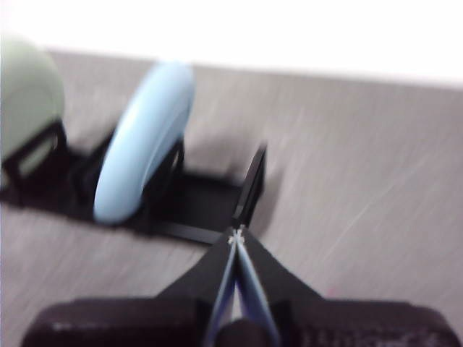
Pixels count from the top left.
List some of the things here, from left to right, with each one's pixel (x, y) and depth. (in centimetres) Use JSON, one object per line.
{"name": "light blue plate", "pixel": [157, 114], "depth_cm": 29.5}
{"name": "black dish rack", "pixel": [178, 202], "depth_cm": 43.8}

